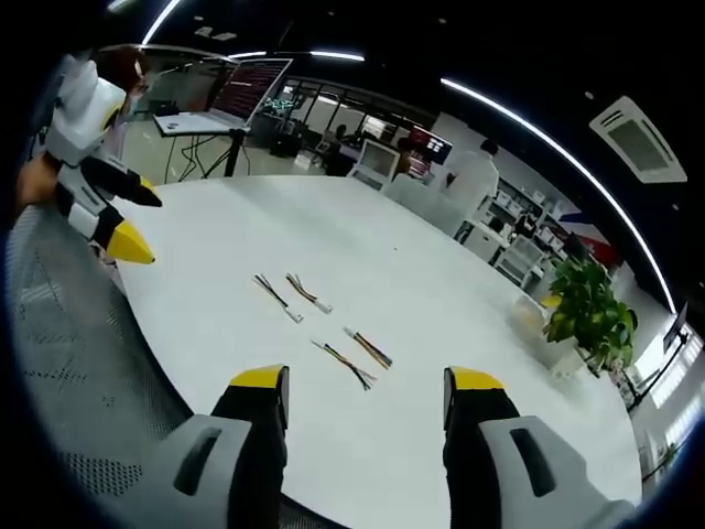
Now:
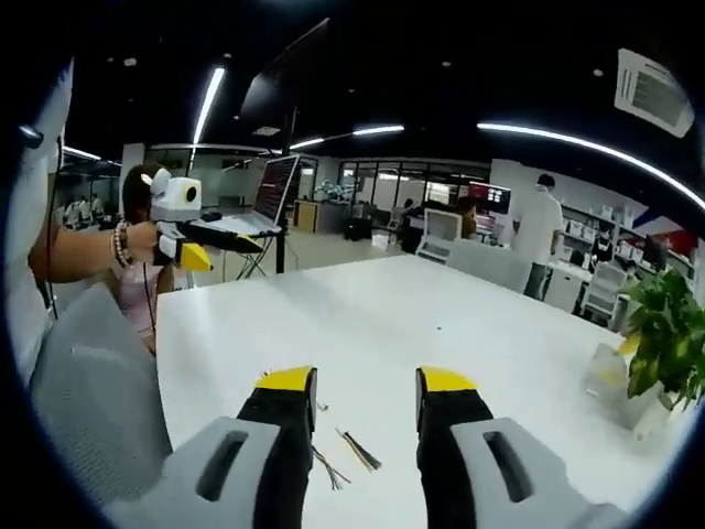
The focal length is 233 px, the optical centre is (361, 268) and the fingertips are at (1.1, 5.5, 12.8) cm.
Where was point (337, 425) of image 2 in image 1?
[345, 325]
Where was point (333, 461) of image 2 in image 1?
[352, 358]
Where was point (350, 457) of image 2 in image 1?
[366, 356]
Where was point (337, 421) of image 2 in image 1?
[342, 320]
